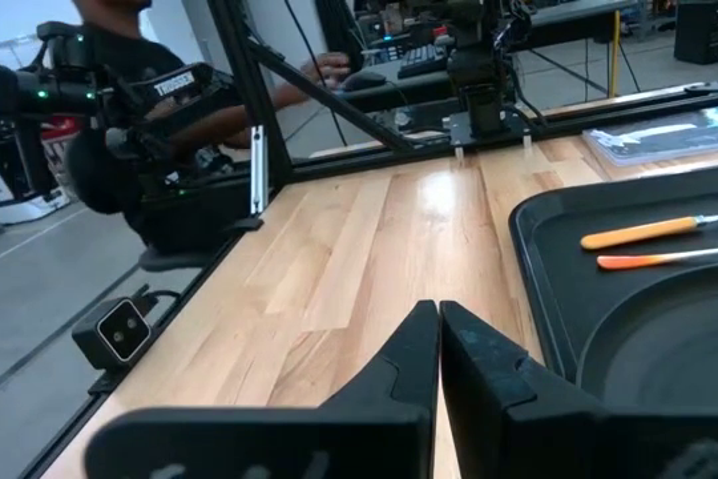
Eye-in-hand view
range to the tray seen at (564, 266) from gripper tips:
0.302 m.
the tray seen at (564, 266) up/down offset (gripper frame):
Down by 0.098 m.
